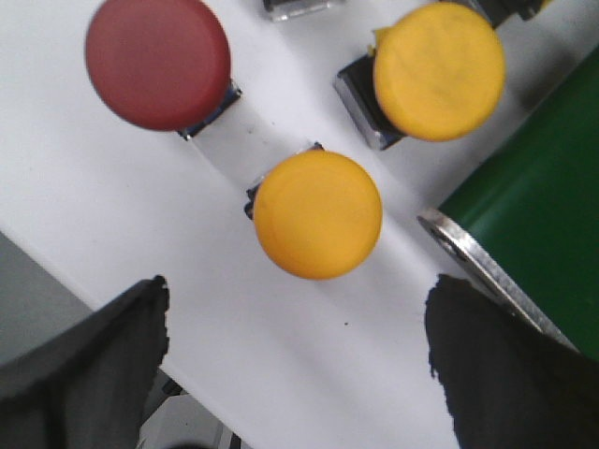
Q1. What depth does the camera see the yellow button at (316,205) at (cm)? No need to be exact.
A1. around 13 centimeters

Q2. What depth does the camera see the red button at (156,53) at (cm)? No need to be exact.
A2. around 12 centimeters

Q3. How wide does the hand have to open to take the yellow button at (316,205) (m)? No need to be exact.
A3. around 0.04 meters

